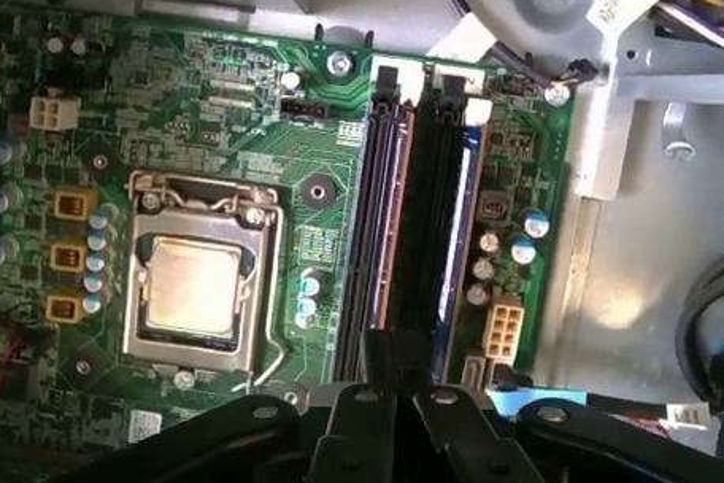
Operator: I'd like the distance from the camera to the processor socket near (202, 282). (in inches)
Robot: 8.4 in
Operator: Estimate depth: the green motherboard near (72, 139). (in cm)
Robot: 21.4 cm
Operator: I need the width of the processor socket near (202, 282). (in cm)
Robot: 4.9 cm
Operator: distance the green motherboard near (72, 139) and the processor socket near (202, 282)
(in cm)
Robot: 6.6 cm
